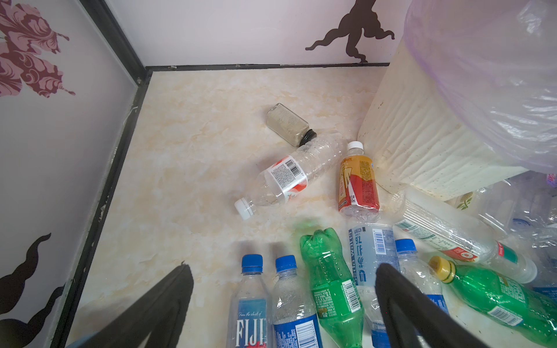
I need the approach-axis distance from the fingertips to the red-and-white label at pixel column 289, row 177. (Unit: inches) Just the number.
8.2
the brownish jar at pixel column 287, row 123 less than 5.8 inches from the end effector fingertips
no
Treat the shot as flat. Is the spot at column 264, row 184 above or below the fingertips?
above
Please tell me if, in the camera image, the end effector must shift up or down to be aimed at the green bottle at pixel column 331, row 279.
down
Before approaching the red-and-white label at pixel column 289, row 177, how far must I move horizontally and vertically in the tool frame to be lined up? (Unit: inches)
0.5 to the right / 2.6 down
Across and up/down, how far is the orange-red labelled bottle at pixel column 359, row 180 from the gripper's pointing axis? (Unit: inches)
5.1 to the right / 2.9 down
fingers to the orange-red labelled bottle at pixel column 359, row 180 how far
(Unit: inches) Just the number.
10.2
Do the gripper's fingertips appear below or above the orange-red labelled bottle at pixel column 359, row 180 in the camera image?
below
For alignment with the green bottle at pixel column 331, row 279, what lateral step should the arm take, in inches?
2.5 to the right
